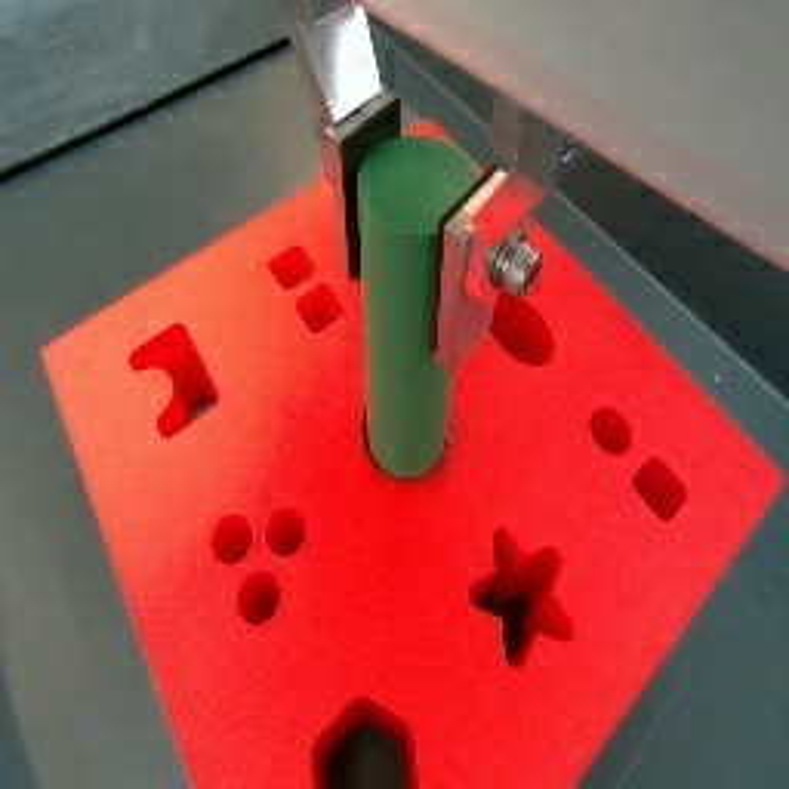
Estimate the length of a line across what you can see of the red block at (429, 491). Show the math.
True size ≈ 23.2 cm
Edges: (147, 655), (668, 354)
Size in pixels = √((668 − 147)² + (655 − 354)²) = 602 px
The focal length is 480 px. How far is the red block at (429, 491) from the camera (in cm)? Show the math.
Distance = focal length × true size / size in pixels = 480 × 23.2 / 602 = 18.5 cm
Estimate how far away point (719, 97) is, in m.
0.061
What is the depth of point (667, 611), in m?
0.172
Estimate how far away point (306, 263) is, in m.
0.242
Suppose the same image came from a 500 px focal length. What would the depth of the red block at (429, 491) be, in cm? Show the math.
Distance = focal length × true size / size in pixels = 500 × 23.2 / 602 = 19.3 cm
